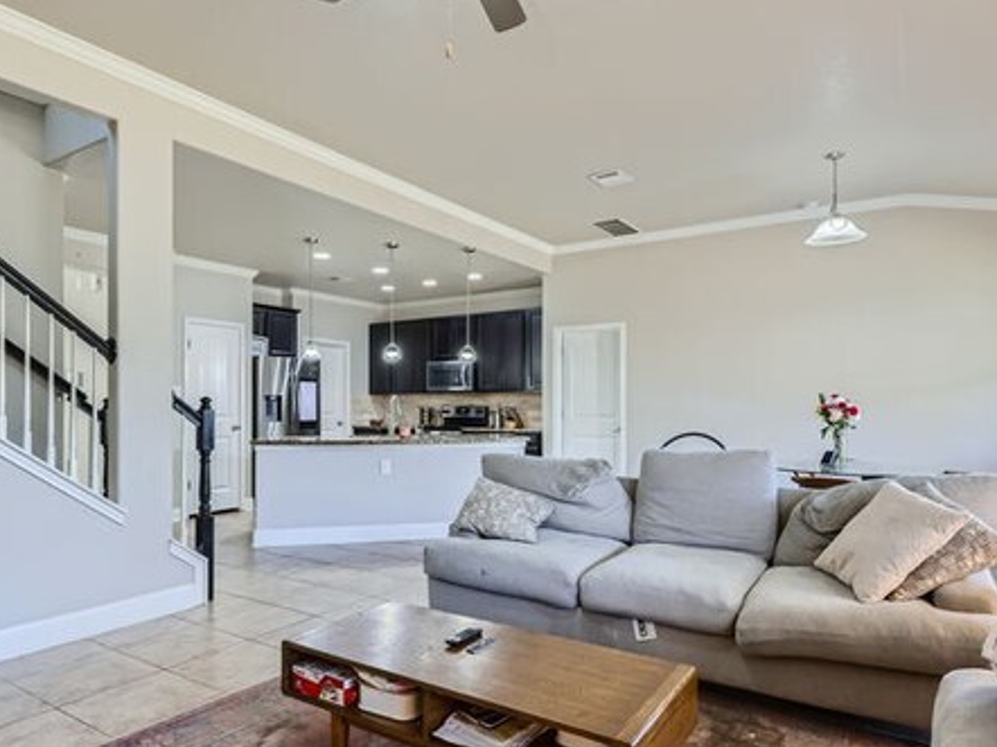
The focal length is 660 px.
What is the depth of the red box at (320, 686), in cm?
207.2
